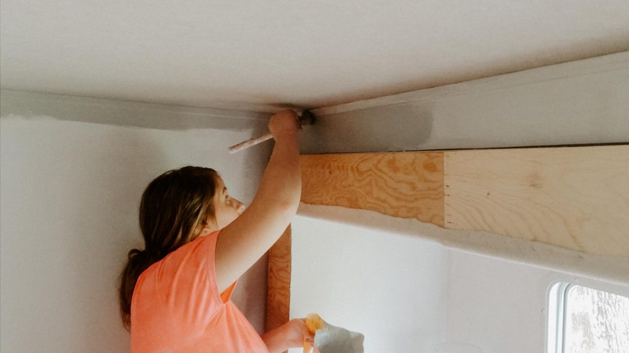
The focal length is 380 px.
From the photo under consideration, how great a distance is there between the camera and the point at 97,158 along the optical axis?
4.77ft

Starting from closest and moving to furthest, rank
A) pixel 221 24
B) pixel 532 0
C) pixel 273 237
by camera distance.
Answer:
pixel 532 0, pixel 221 24, pixel 273 237

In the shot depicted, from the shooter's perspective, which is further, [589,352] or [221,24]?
[589,352]

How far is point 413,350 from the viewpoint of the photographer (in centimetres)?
263

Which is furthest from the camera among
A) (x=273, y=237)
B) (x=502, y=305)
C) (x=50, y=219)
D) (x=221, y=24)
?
(x=502, y=305)

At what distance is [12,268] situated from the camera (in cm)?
133

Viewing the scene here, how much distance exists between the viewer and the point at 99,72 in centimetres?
103

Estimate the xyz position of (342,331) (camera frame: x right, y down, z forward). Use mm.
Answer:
(129, 710, 1728)

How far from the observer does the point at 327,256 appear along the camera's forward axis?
1971 millimetres

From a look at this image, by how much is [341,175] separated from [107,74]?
80 centimetres

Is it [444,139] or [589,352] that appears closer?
[444,139]

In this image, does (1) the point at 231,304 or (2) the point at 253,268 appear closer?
(1) the point at 231,304

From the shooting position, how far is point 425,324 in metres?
2.71

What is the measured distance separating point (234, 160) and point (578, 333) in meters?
2.06

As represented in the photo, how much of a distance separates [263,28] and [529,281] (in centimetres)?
222

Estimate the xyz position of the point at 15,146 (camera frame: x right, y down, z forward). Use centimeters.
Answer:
(-105, -10, 132)

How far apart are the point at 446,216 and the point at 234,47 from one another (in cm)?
64

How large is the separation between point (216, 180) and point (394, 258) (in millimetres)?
1503

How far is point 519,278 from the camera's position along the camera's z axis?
89.1 inches

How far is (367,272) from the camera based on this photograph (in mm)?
2283

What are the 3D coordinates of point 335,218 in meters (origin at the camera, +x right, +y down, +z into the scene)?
(0.08, 0.15, 1.39)

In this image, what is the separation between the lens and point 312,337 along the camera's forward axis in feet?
5.32

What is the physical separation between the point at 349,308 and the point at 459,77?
156 centimetres
